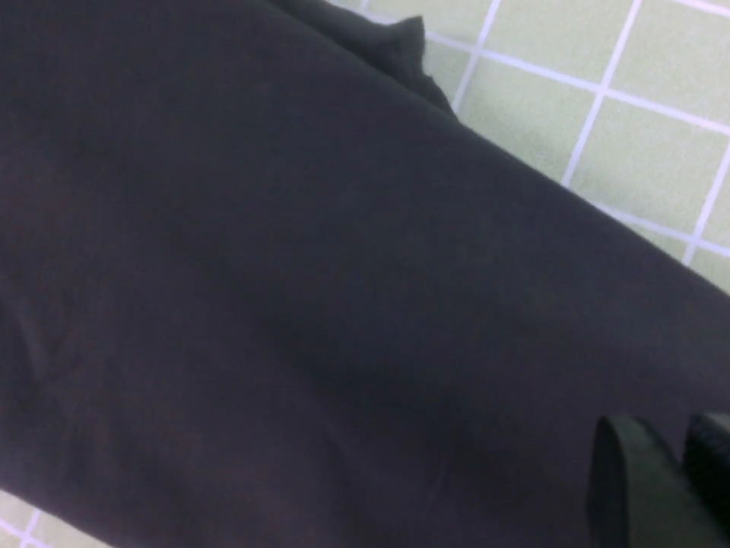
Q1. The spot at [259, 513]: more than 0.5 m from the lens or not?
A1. No

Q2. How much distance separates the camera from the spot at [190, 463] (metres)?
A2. 0.246 m

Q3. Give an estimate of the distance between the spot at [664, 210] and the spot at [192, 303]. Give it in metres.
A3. 0.169 m

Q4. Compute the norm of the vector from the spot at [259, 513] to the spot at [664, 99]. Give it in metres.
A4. 0.202 m

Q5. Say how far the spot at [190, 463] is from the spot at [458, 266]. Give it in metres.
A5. 0.116 m

